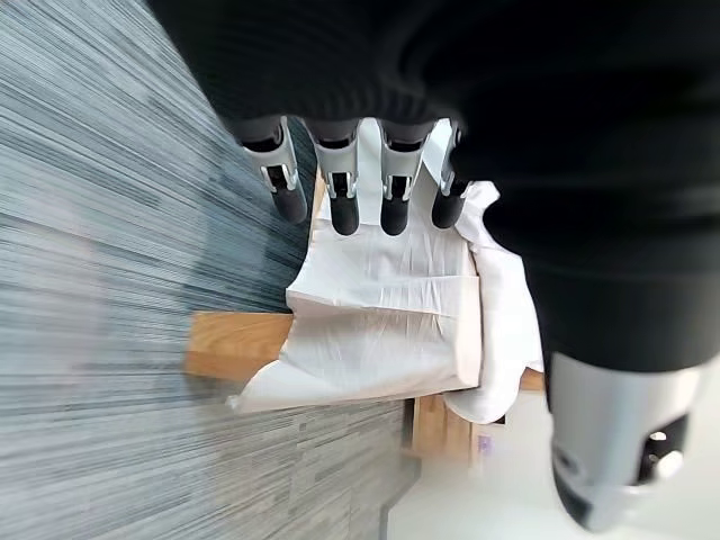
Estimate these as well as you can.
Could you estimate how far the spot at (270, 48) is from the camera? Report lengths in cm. Depth: 6.4 cm.
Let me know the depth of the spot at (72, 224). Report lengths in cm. Maybe 51.2 cm.
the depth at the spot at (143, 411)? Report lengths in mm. It's roughly 619 mm from the lens.
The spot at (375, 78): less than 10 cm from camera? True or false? True.
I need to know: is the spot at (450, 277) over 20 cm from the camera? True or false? True.
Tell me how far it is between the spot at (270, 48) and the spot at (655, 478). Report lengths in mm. Straight line: 133 mm.
